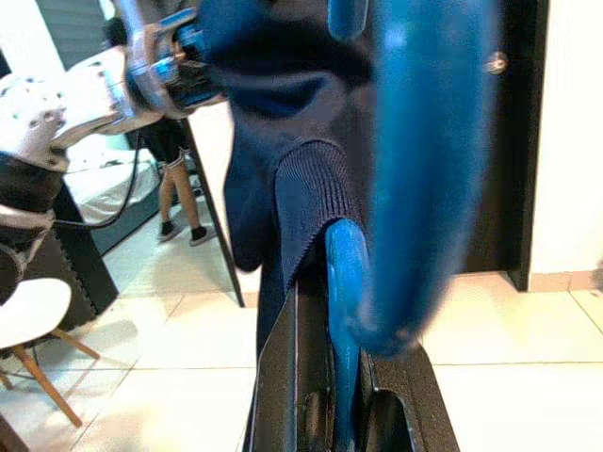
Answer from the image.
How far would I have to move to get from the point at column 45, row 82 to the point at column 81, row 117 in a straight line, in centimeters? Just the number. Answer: 4
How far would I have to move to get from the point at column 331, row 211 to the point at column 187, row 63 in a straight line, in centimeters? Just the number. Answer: 20
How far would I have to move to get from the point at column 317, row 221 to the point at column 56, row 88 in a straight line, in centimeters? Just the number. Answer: 28
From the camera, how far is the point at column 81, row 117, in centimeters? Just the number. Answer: 28
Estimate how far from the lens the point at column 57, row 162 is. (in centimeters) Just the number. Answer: 30
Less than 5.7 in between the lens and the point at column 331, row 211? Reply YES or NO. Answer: YES.
